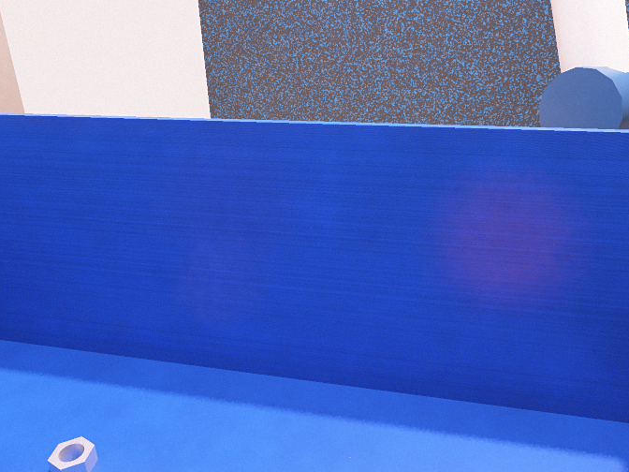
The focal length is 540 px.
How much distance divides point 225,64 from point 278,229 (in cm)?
49.7

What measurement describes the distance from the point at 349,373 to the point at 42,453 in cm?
23.3

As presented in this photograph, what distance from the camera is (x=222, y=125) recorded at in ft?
1.260

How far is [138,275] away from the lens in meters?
0.456

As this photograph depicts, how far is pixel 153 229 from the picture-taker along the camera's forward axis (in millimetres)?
434

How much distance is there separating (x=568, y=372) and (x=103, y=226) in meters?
0.378

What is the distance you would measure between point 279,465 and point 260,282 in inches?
5.30

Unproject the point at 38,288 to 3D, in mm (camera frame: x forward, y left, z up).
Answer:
(490, 246, -47)

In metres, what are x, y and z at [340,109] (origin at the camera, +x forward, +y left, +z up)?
(0.777, -0.037, 0.182)

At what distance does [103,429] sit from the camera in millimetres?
413

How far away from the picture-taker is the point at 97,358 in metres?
0.497

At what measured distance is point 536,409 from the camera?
0.413 metres

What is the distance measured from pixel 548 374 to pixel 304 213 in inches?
8.53

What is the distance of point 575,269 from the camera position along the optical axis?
0.362 metres

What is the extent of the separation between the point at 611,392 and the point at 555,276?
104mm

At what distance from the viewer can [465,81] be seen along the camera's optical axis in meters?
0.697

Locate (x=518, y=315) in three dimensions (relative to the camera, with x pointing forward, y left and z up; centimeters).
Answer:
(38.5, -14.6, -5.7)

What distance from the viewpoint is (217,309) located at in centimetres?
45.0
